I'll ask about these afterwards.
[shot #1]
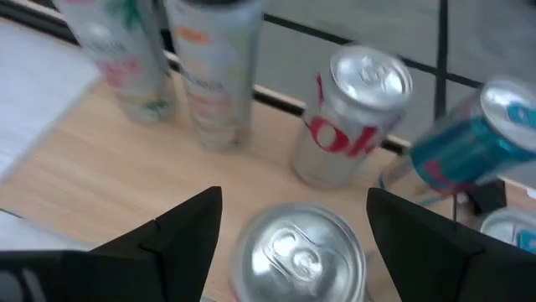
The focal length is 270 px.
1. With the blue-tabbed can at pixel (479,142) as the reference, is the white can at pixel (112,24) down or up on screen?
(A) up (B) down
(A)
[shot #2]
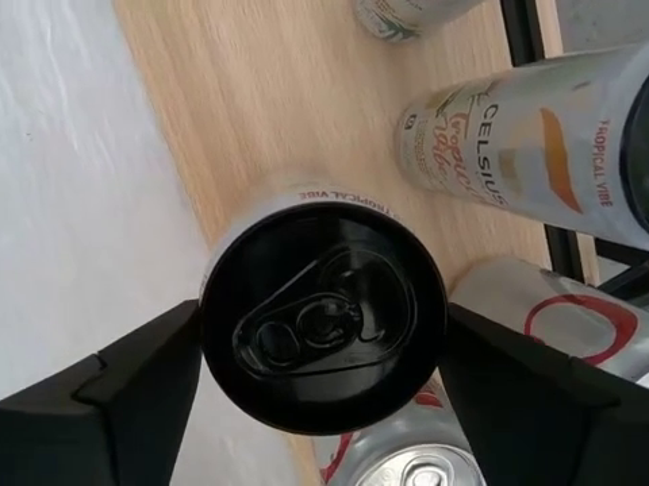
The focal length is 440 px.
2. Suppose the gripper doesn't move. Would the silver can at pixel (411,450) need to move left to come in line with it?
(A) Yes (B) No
(A)
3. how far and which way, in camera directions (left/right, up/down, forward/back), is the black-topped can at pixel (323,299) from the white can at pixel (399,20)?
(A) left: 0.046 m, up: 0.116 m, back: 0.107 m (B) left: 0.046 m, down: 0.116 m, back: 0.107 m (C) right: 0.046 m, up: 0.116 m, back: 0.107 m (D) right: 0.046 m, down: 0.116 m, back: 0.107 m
(B)
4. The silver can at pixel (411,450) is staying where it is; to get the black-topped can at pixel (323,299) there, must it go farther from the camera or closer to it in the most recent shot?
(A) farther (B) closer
(A)
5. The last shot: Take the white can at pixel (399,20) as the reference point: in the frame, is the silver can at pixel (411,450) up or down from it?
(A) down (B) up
(A)
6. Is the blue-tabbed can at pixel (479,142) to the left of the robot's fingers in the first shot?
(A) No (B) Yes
(A)
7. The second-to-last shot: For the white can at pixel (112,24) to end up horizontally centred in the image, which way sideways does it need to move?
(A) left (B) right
(B)
